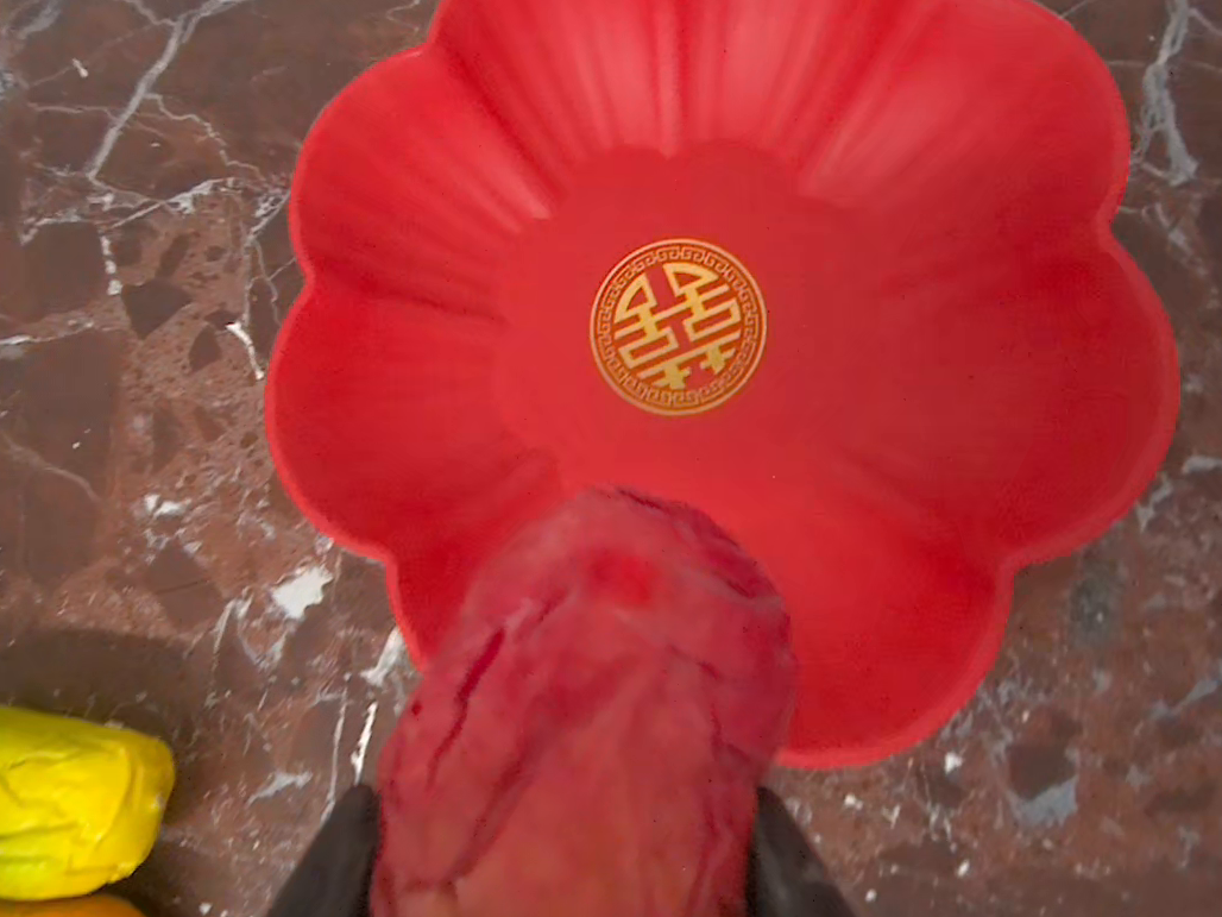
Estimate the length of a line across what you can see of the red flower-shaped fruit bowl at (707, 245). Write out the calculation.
Actual size: about 25.4 cm
Opposite edges: (294, 183), (1172, 428)
Apparent size = sqrt((1172 - 294)^2 + (428 - 183)^2) = 912 px
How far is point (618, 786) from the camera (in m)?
0.08
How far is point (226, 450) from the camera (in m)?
0.30
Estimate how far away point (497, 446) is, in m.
0.27
